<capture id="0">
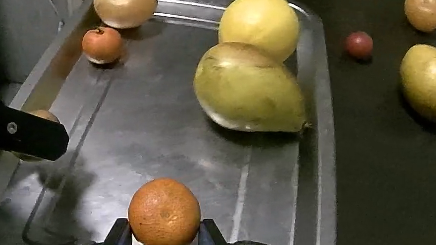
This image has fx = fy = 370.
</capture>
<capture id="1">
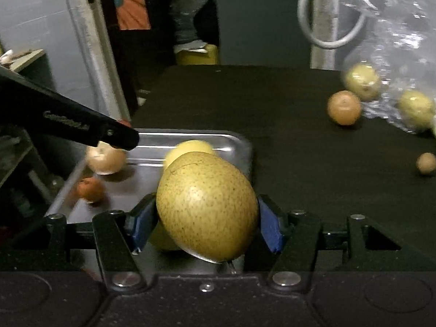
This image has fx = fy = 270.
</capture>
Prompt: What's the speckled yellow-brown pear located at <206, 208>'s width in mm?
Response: 52

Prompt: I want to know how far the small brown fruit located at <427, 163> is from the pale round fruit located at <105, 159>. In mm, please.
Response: 374

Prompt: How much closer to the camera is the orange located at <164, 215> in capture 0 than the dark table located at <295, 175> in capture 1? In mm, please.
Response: 150

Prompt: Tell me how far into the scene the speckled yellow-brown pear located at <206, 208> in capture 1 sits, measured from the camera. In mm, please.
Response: 117

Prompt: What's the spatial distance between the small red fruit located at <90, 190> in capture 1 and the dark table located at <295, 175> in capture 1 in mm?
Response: 224

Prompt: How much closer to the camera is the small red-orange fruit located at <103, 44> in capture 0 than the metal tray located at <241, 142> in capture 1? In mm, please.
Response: 61

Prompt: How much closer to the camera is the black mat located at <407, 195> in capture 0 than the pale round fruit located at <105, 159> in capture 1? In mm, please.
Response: 88

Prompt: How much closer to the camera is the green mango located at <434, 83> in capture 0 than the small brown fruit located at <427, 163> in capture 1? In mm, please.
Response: 32

